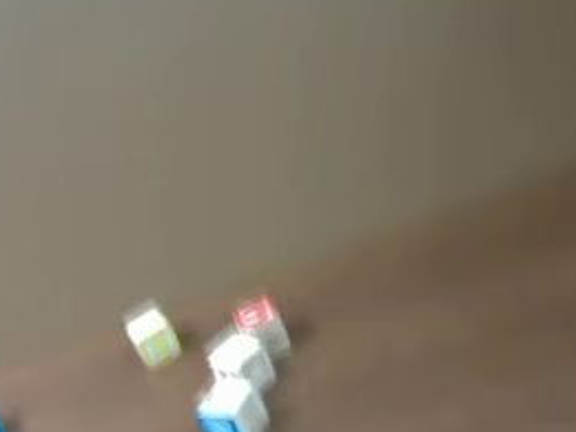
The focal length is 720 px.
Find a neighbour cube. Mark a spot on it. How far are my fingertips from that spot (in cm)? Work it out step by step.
Where the fingertips would meet: pixel (245, 424), depth ≈ 9.5 cm
Neighbour cube: pixel (233, 417), depth ≈ 43.7 cm
Forward = object depth - fingertip depth = 43.7 - 9.5 = 34.2 cm
Right of the fingertips ≈ -0.8 cm
Down from the fingertips ≈ 12.1 cm
Total distance = √(forward² + right² + down²) = √(34.2² + (-0.8)² + 12.1²) = 36.3 cm
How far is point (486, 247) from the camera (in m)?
0.56
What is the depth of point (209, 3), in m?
0.59
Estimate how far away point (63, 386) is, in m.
0.61
